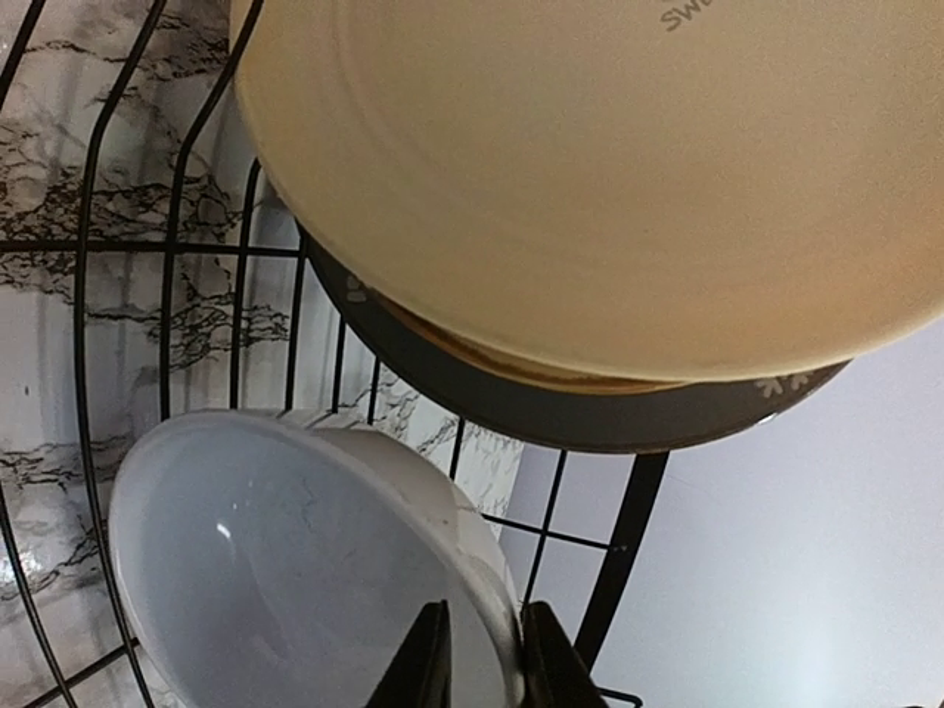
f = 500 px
[request] How far forward, along the gripper's axis, is the white bowl located at (280, 552) from the tips of the jaws?
[reply] 3.6 cm in the pointing direction.
[request] am I lined up on the white bowl located at (280, 552) to within 3 cm
[reply] no
[request] By how much should the gripper move forward to bring its tips level with the yellow plate located at (683, 191)?
[reply] 2.2 cm ahead.
